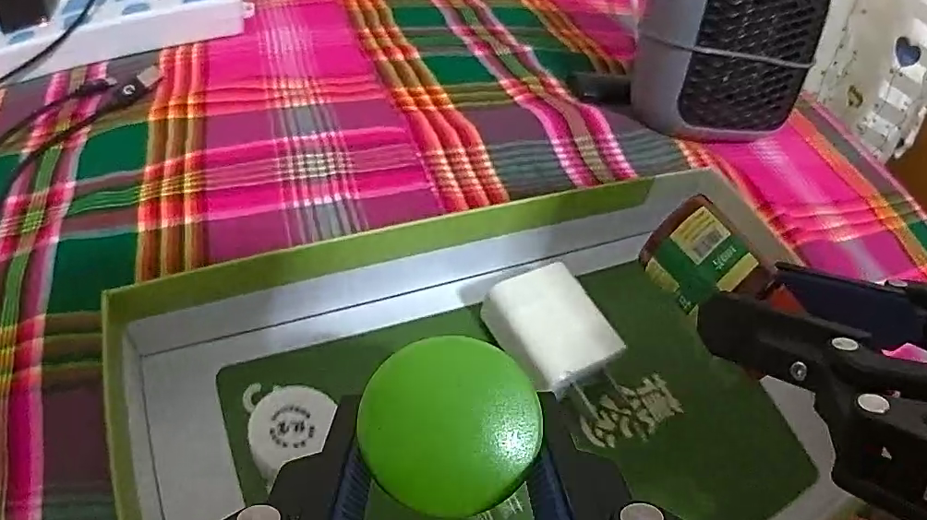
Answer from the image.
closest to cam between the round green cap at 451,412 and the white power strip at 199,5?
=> the round green cap
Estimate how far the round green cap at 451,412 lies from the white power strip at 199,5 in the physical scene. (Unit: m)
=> 0.32 m
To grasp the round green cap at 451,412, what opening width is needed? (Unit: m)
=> 0.03 m
